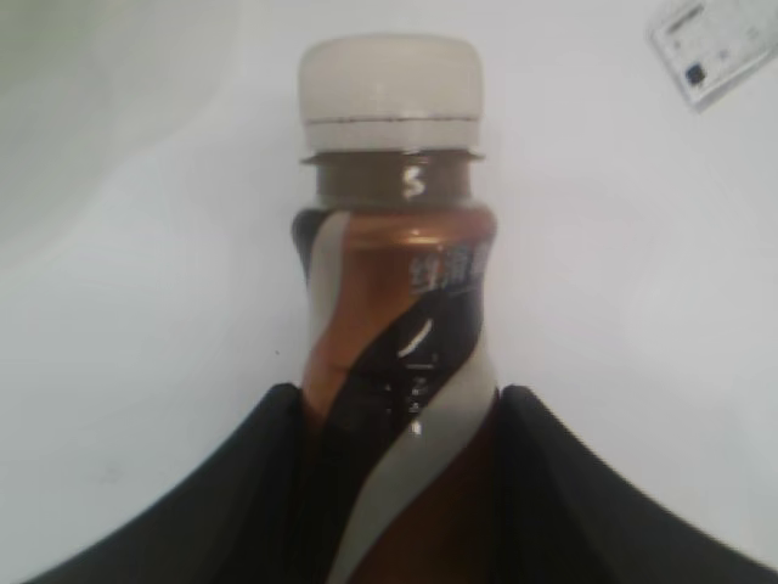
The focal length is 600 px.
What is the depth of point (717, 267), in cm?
18.9
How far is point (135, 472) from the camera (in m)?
0.183
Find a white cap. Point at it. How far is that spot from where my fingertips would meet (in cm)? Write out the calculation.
Where the fingertips would meet: pixel (401, 429), depth ≈ 12.0 cm
White cap: pixel (377, 91), depth ≈ 8.7 cm
Ahead = object depth - fingertip depth = 8.7 - 12.0 = -3.3 cm
Right of the fingertips ≈ -0.4 cm
Down from the fingertips ≈ -5.8 cm
Straight-line distance = √(ahead² + right² + down²) = √((-3.3)² + (-0.4)² + (-5.8)²) = 6.7 cm
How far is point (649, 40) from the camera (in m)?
0.179
